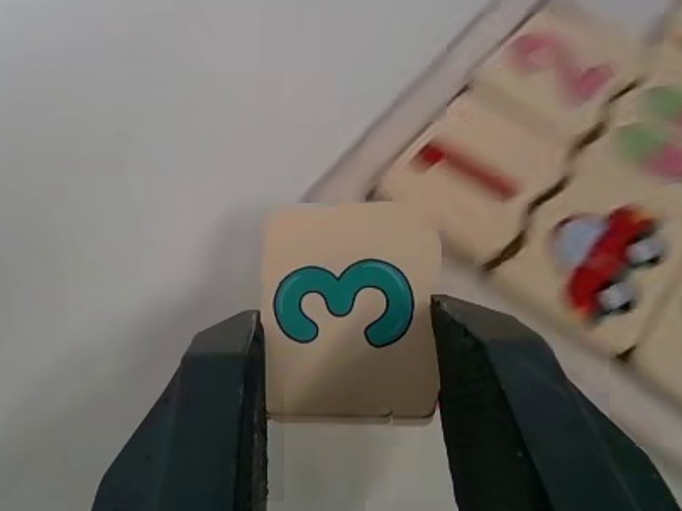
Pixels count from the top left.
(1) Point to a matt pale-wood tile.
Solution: [352, 337]
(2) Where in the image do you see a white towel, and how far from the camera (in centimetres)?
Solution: Not in frame
